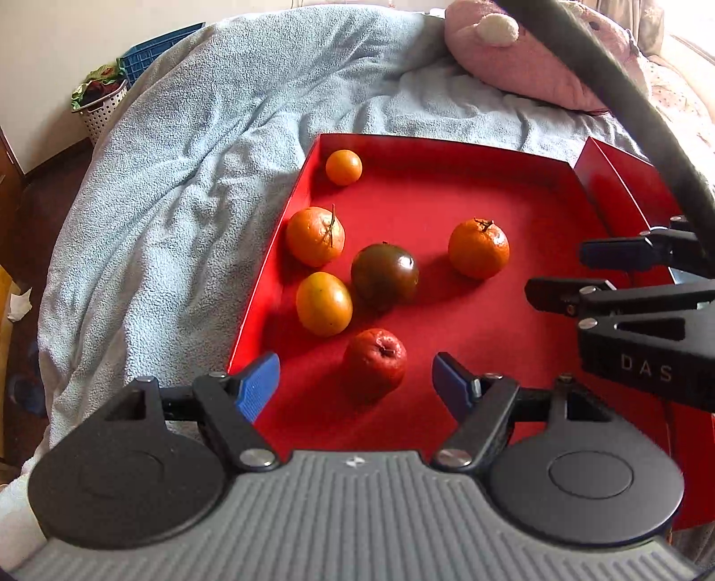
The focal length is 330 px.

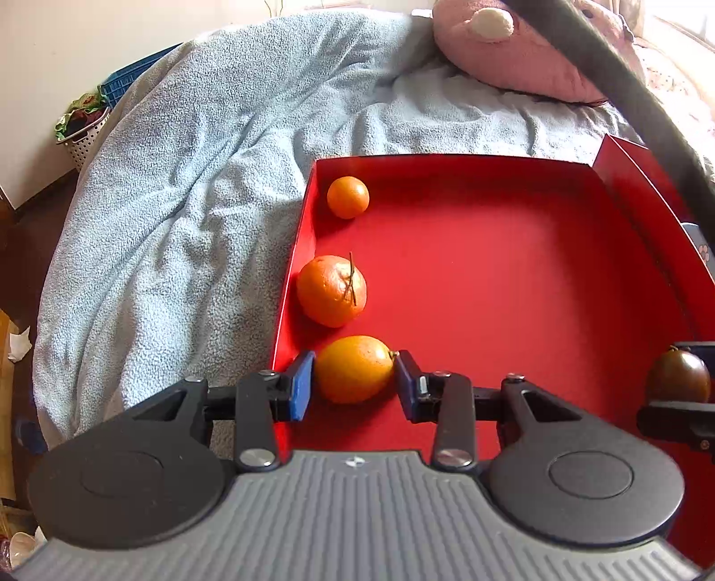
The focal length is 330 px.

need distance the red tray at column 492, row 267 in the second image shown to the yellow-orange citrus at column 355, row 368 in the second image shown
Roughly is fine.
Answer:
0.12 m
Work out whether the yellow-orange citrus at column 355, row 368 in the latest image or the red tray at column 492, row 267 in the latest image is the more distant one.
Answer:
the red tray
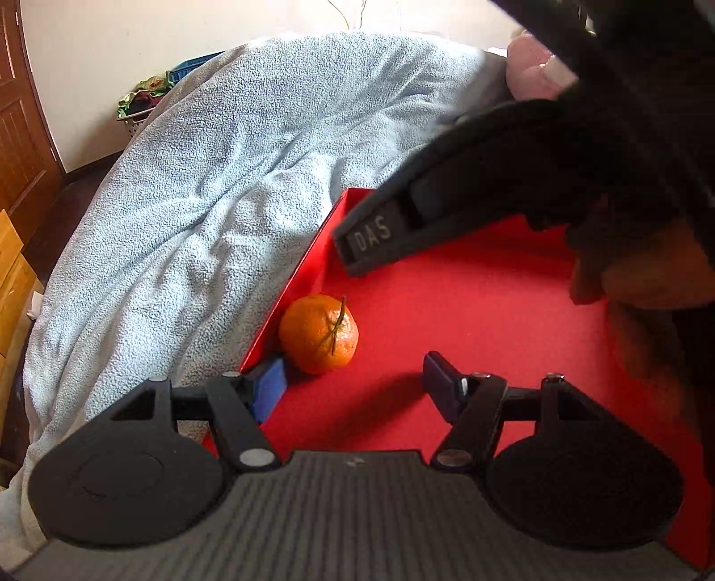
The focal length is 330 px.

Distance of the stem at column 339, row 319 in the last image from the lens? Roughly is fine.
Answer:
0.15 m
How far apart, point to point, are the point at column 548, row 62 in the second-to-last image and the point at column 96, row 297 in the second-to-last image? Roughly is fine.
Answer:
0.67 m
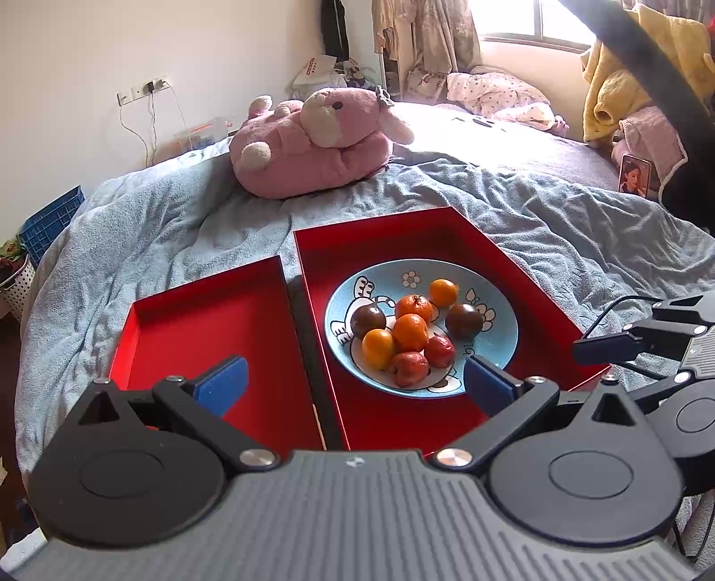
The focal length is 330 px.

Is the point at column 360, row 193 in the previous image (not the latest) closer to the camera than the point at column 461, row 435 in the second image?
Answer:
no
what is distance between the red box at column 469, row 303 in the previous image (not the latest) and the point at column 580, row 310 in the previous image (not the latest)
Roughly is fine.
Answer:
0.08 m
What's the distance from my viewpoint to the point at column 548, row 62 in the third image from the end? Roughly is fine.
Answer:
0.38 m
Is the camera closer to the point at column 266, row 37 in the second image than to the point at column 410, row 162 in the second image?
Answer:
no
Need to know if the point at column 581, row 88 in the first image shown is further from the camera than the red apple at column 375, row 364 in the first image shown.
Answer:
yes
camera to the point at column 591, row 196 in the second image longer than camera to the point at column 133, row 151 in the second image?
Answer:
no
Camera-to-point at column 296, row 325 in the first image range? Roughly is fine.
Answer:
0.20 m
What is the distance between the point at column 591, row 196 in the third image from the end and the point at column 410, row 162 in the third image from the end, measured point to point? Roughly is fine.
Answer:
0.16 m
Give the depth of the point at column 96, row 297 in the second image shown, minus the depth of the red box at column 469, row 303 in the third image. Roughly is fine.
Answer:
0.05 m
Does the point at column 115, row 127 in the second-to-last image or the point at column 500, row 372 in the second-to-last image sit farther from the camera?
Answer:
the point at column 115, row 127 in the second-to-last image
